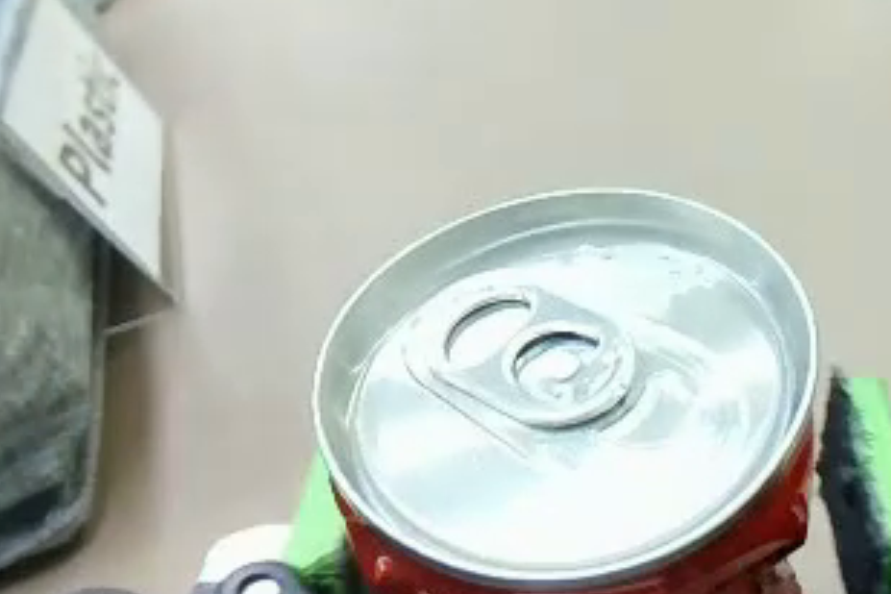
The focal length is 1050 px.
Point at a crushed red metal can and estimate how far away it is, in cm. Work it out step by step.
Pixel: (566, 387)
Edge pixels: (335, 481), (808, 481)
Size in pixels = 808 - 335 = 473 px
Actual size: about 4.7 cm
Depth = focal length * actual size / size in pixels = 1050 * 4.7 / 473 = 10.4 cm
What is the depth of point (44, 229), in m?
0.26
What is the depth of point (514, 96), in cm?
37.7
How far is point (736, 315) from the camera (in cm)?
11.2
